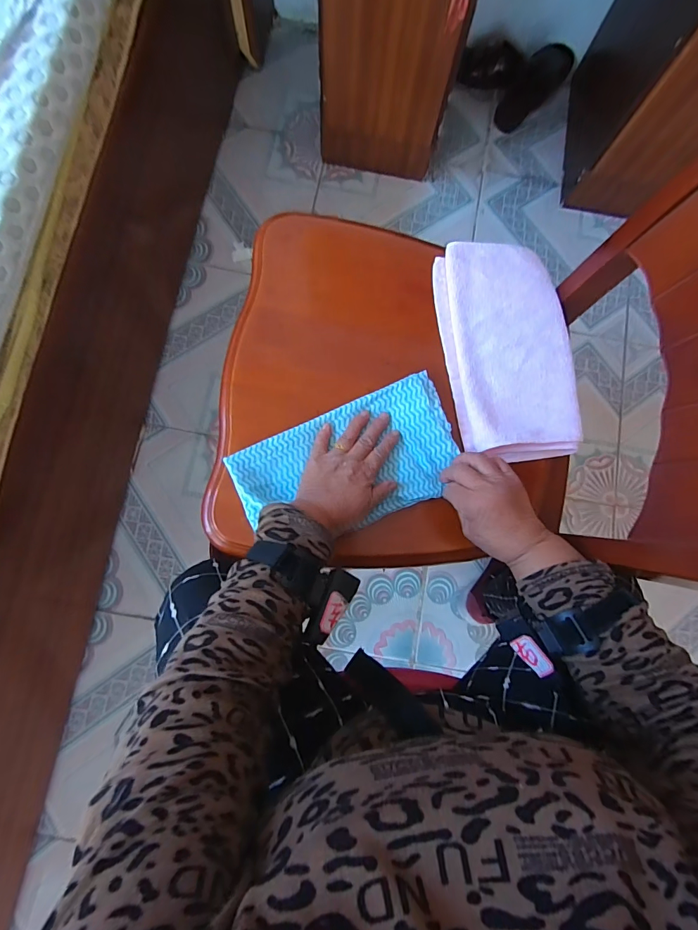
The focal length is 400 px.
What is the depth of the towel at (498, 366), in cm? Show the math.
Endpoints: (486, 243), (527, 461)
Physical size: about 27.0 cm
Size in the image = sqrt((527 - 486)^2 + (461 - 243)^2) = 222 px
Depth = focal length * physical size / size in the image = 400 * 27.0 / 222 = 48.6 cm
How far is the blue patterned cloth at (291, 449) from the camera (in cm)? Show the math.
Endpoints: (245, 515), (451, 425)
Physical size: about 25.2 cm
Size in the image = sqrt((451 - 245)^2 + (515 - 425)^2) = 225 px
Depth = focal length * physical size / size in the image = 400 * 25.2 / 225 = 44.8 cm
